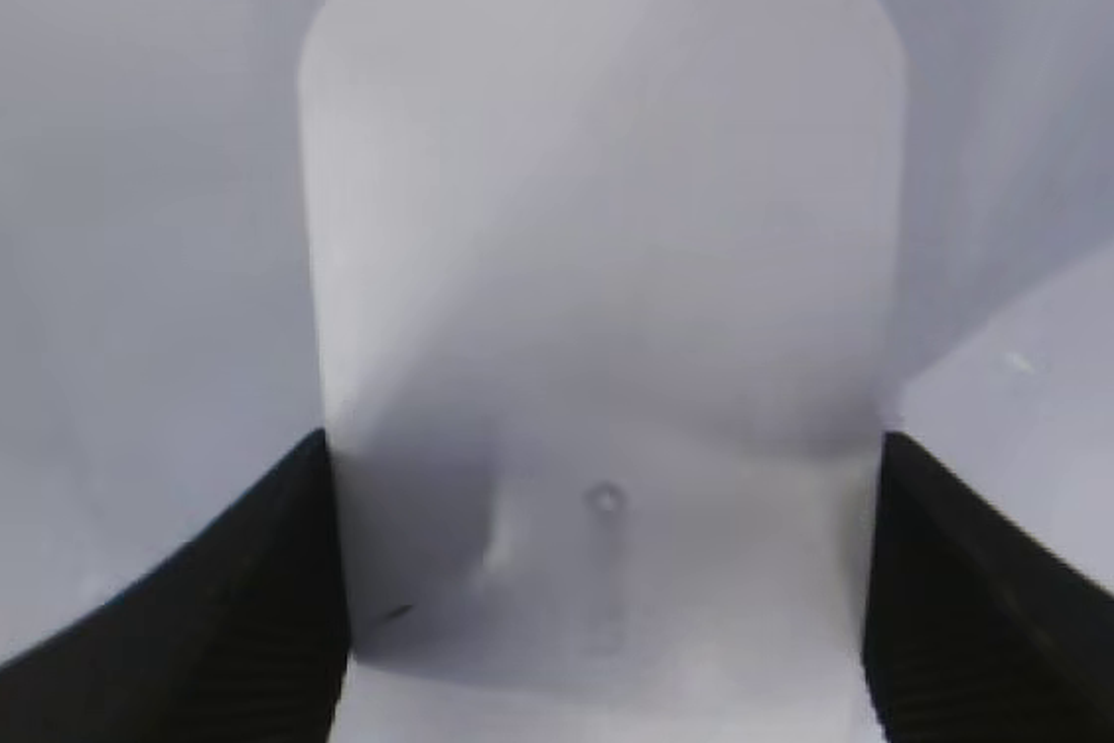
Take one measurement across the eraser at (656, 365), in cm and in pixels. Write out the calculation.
Real size ≈ 6.1 cm
Opposite edges: (320, 365), (880, 365)
Apparent size = 880 − 320 = 560 px
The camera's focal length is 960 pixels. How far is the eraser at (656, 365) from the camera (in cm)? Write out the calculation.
Depth = focal length × real size / apparent size = 960 × 6.1 / 560 = 10.5 cm
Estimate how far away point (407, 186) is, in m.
0.10
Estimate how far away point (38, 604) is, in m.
0.16
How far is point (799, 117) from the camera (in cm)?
9.9
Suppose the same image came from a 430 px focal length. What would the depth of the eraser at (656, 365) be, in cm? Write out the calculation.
Depth = focal length × real size / apparent size = 430 × 6.1 / 560 = 4.7 cm
